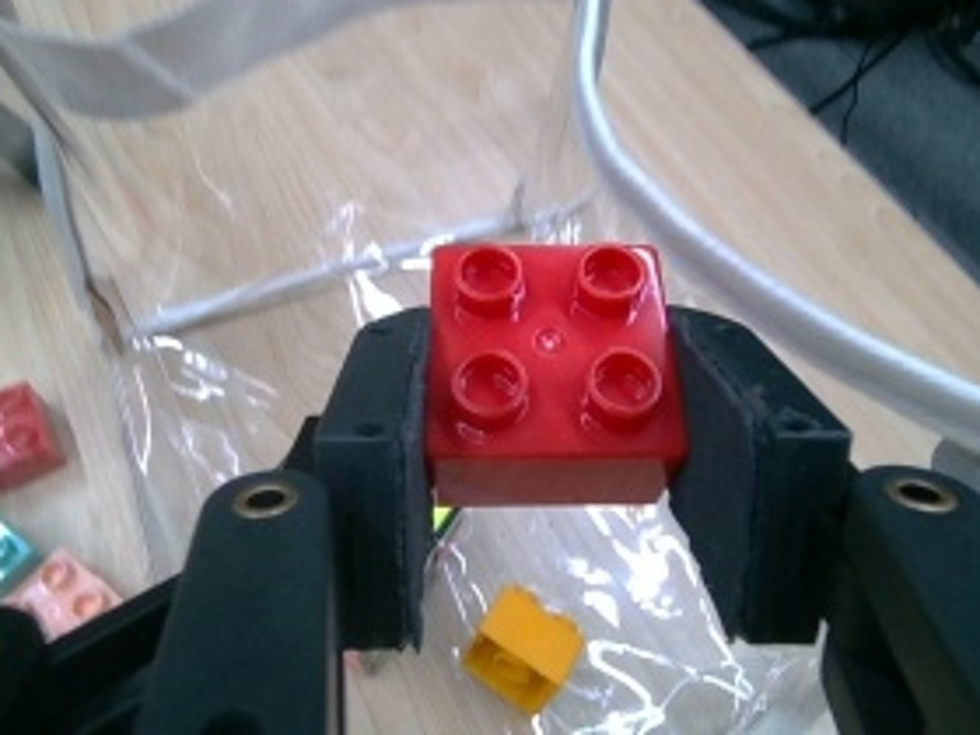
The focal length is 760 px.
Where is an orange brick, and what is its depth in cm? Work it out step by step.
Location: (526, 642)
Edges: (480, 621), (564, 677)
Span in the image = sqrt((564 - 480)**2 + (677 - 621)**2) = 101 px
Actual span ~ 3.1 cm
Distance from the camera = focal length * actual span / span in the image = 760 * 3.1 / 101 = 23.3 cm
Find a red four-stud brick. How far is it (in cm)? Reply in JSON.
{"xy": [547, 369], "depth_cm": 9.7}
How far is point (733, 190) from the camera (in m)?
0.41
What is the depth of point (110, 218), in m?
0.35
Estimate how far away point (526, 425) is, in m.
0.09
